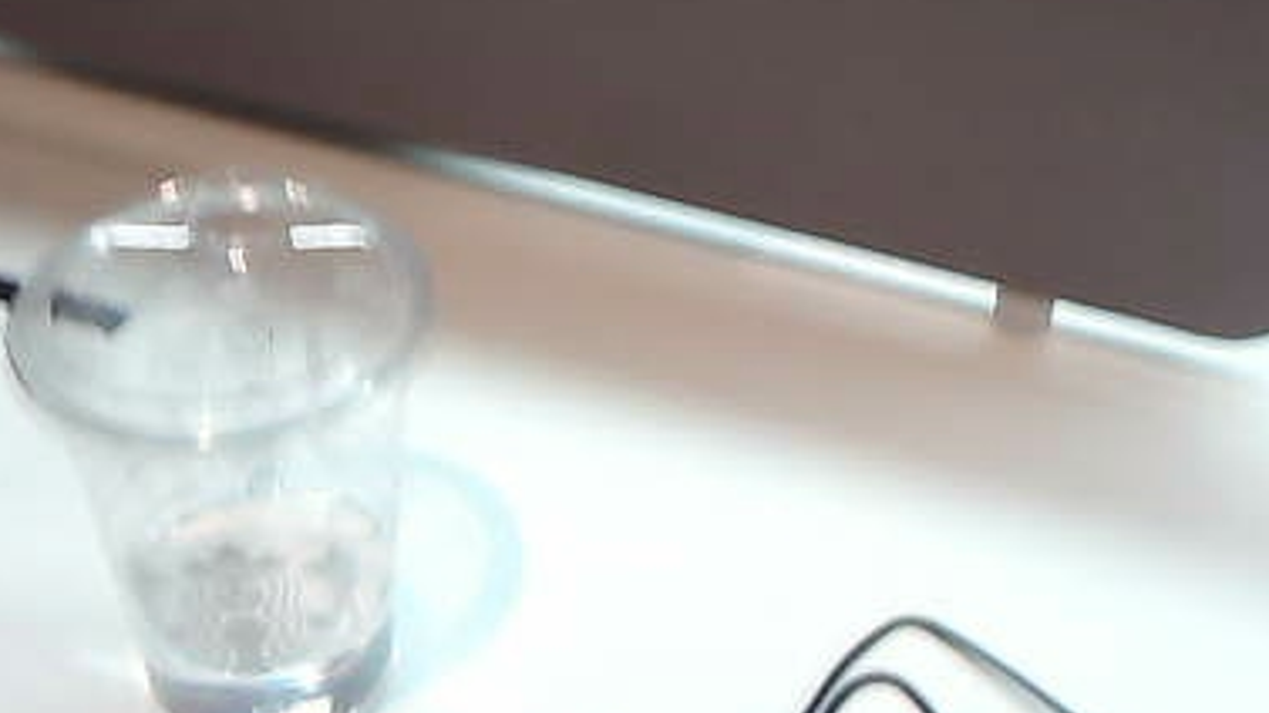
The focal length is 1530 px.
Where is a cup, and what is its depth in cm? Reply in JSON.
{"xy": [217, 338], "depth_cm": 35.9}
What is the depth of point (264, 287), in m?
0.372
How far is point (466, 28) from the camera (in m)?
0.595
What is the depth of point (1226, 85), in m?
0.513
